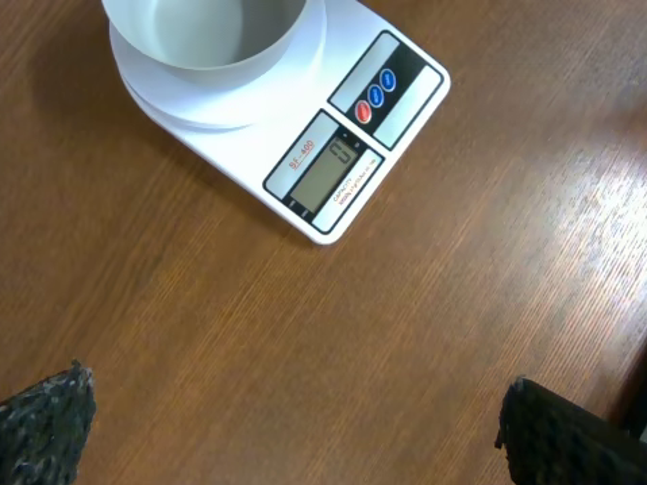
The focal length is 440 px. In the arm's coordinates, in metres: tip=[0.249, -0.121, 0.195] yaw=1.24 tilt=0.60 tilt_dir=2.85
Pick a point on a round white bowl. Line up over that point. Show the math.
Round white bowl: pixel (211, 34)
Spot straight below the gripper: (311, 338)
Error right in the picture ≈ -0.066 m
Error up in the picture ≈ 0.196 m
Picture right, in the arm's axes = (cos(yaw), sin(yaw)) = (cos(1.24), sin(1.24)) = (0.325, 0.946)
Picture up, in the arm's axes = (-sin(yaw), cos(yaw)) = (-0.946, 0.325)
Move = error right × picture right + error up × picture up = -0.066 × (0.325, 0.946) + 0.196 × (-0.946, 0.325) = (-0.207, 0.001) m
New position = tip + move = (0.249, -0.121) + (-0.207, 0.001) = (0.042, -0.120) m
Length of the move = √((-0.207)² + 0.001²) = 0.207 m
Lined up already (within 0.02 m)? 0.207 ≥ 0.02, so no
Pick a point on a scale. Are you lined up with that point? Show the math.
Scale: pixel (265, 129)
Spot straight below the gripper: (311, 338)
Error right in the picture ≈ -0.032 m
Error up in the picture ≈ 0.138 m
Picture right, in the arm's axes = (cos(yaw), sin(yaw)) = (cos(1.24), sin(1.24)) = (0.325, 0.946)
Picture up, in the arm's axes = (-sin(yaw), cos(yaw)) = (-0.946, 0.325)
Move = error right × picture right + error up × picture up = -0.032 × (0.325, 0.946) + 0.138 × (-0.946, 0.325) = (-0.141, 0.015) m
New position = tip + move = (0.249, -0.121) + (-0.141, 0.015) = (0.108, -0.106) m
Length of the move = √((-0.141)² + 0.015²) = 0.142 m
Lined up (within 0.02 m)? 0.142 ≥ 0.02, so no
